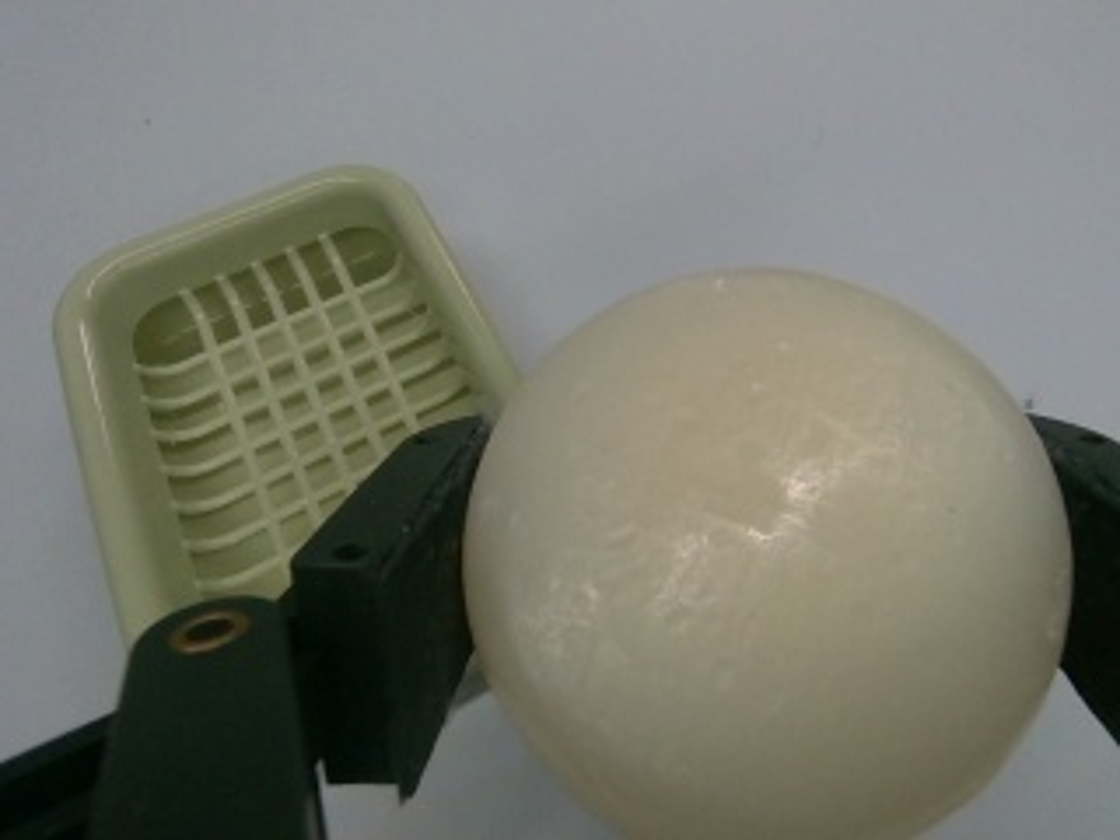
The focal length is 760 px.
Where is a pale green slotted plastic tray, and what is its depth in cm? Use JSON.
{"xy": [267, 376], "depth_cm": 17.7}
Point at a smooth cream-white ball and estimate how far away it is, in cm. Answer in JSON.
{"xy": [768, 561], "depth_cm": 6.9}
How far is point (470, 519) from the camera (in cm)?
8.1
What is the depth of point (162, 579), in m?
0.142
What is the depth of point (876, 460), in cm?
7.2
